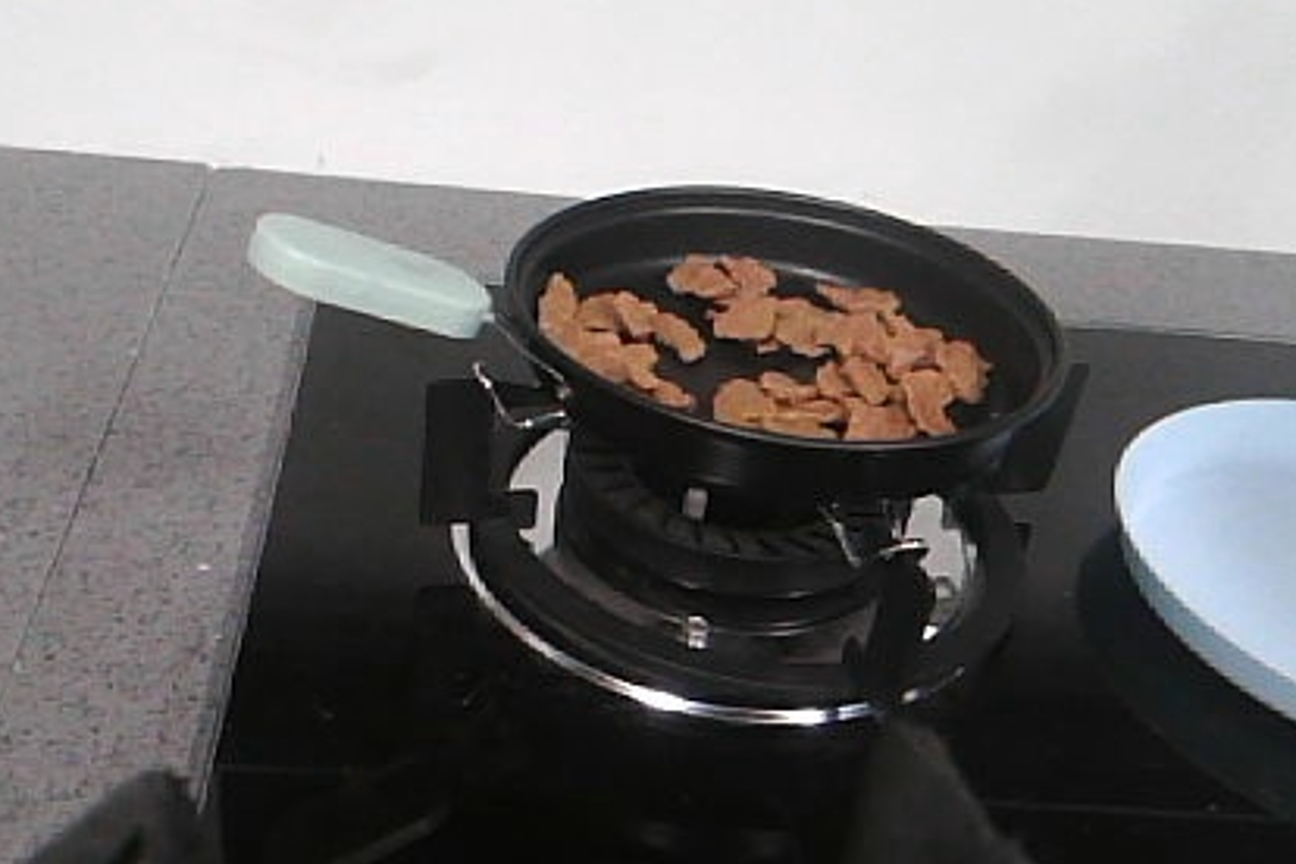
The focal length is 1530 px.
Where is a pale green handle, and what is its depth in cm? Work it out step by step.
Pixel: (336, 267)
Edge pixels: (253, 242), (490, 310)
Size in the image = √((490 − 253)² + (310 − 242)²) = 247 px
Actual size ≈ 6.2 cm
Depth = focal length × actual size / size in the image = 1530 × 6.2 / 247 = 38.4 cm
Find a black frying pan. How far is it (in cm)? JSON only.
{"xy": [615, 239], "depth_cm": 49.6}
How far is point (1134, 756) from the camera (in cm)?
43.6
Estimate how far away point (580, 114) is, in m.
0.69
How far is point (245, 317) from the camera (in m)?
0.59
